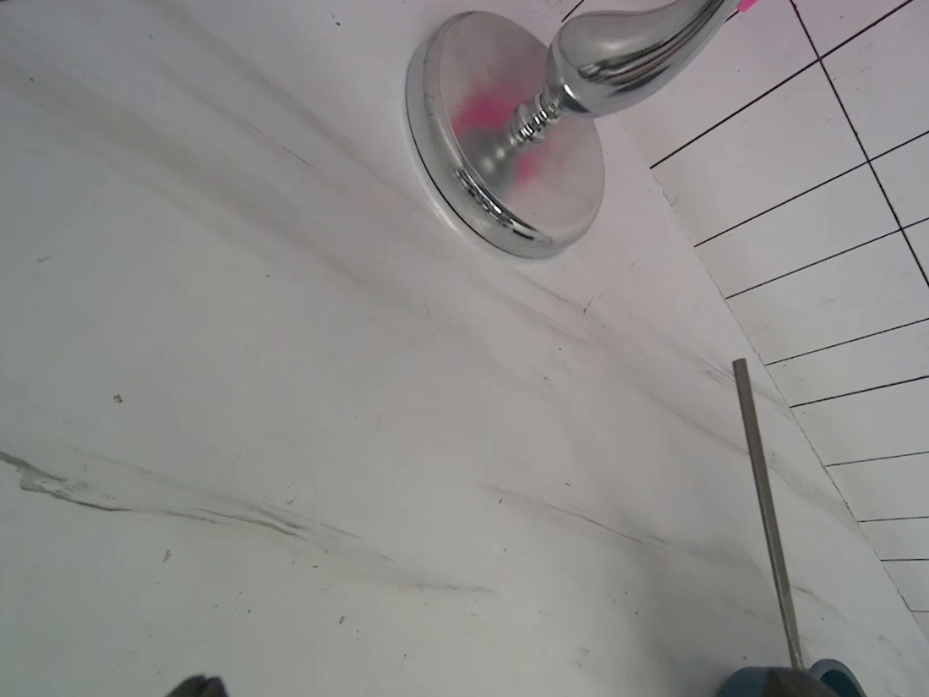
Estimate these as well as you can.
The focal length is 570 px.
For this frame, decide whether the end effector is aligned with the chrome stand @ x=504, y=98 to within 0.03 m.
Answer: no
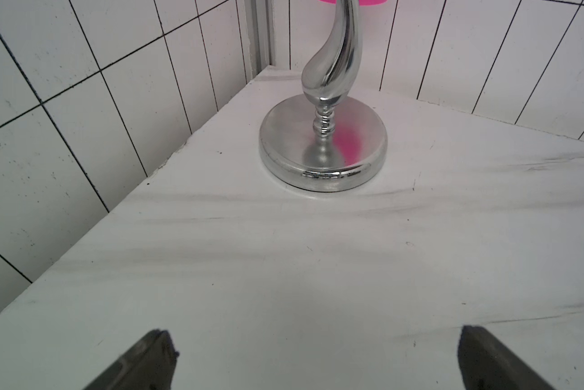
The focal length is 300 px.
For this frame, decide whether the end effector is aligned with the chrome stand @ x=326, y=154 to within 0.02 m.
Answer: no
